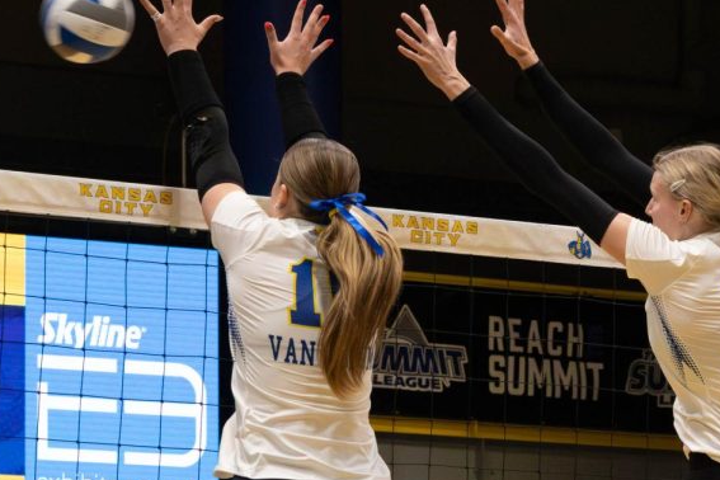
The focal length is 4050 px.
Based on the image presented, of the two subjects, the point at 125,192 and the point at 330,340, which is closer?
the point at 330,340

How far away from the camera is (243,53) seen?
2342 centimetres

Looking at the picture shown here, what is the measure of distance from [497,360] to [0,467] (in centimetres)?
670

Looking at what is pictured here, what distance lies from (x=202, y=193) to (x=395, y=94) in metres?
23.9

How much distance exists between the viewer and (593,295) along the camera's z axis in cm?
2999

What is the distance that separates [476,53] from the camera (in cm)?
3456

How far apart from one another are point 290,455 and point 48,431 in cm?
1474

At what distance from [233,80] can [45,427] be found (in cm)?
230

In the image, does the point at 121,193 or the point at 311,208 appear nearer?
the point at 311,208

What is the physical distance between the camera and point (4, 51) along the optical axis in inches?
1216

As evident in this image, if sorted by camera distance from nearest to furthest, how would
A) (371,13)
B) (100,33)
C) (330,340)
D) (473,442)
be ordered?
(330,340)
(100,33)
(473,442)
(371,13)

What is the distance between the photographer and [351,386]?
9.22 m

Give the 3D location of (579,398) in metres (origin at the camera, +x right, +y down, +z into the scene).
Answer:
(1.62, 1.17, 30.02)

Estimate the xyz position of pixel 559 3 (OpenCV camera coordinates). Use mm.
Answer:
(1721, -2045, 35088)

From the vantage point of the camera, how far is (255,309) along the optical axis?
9.28 meters

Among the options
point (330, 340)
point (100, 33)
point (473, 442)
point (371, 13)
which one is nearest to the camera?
point (330, 340)

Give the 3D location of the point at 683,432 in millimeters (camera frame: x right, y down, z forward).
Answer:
(813, 483, 10206)

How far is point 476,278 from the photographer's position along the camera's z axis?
27.8m

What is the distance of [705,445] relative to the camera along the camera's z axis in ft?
32.7

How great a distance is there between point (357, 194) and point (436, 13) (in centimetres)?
2487

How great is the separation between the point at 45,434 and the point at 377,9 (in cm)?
1070

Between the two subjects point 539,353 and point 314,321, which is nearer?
point 314,321

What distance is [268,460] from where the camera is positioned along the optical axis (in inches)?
359
